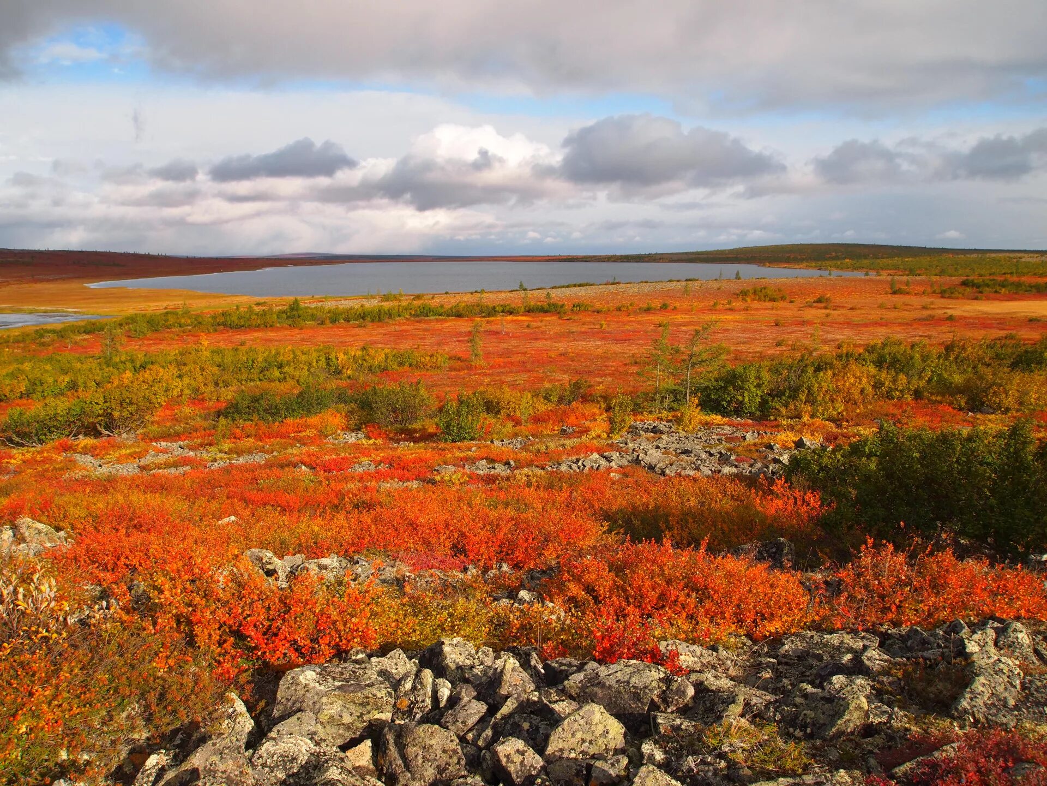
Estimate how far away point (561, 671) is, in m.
4.617
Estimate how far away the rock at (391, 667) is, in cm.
455.1
